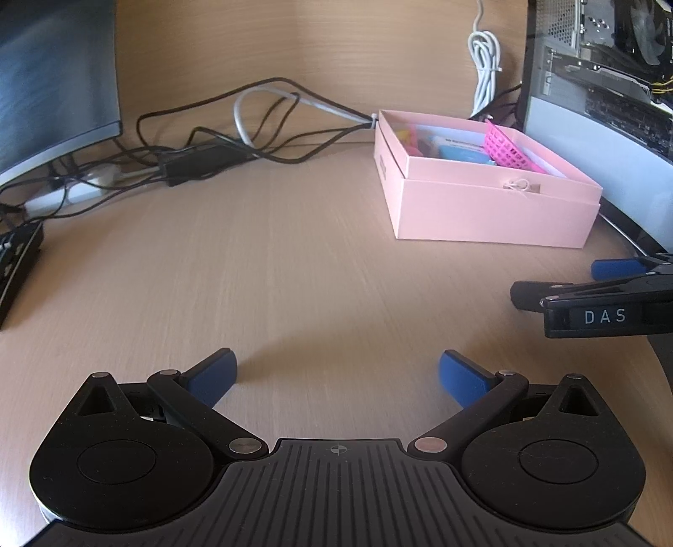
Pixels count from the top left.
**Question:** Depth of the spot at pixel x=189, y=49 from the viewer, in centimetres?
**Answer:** ~30.2 centimetres

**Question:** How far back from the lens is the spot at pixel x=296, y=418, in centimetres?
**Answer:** ~13.0 centimetres

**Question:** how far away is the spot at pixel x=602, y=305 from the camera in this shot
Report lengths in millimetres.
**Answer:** ~95 millimetres

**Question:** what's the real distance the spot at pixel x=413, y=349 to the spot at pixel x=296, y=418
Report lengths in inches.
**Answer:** ~2.8 inches

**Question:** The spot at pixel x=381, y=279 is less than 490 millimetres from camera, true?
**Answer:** Yep

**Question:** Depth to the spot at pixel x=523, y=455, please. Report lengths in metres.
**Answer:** ~0.050 metres

